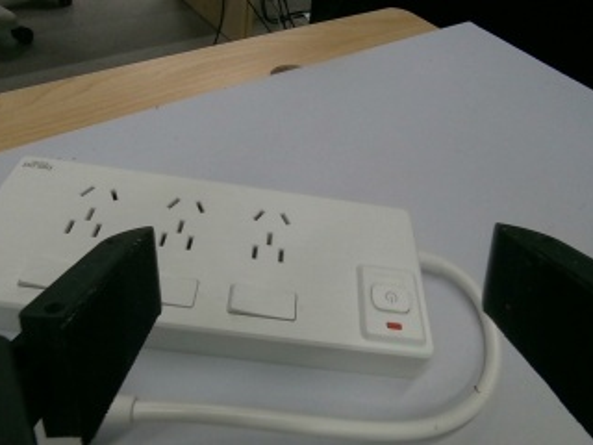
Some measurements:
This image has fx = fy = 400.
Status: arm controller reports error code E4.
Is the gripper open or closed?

It is open.

Estimate how far from the lens the spot at pixel (115, 162) is. (in centimeters) Reply in plain English.

Looking through the camera, the spot at pixel (115, 162) is about 24.6 cm away.

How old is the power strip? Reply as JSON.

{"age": null, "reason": "can't tell from the photo"}

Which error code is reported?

The reported error code is E4.

Could you estimate how far the spot at pixel (575, 217) is from the camera (centimeters)? Reply in plain English.

The picture puts the spot at pixel (575, 217) at a depth of 28.5 cm.

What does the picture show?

A white power strip with its cable lies on a pale surface, with two dark gripper fingers in the foreground.

At what distance from the camera does the power strip near (191, 266) appear (centimeters)? Reply in plain English.

The power strip near (191, 266) has a depth from the camera of 18.1 cm.

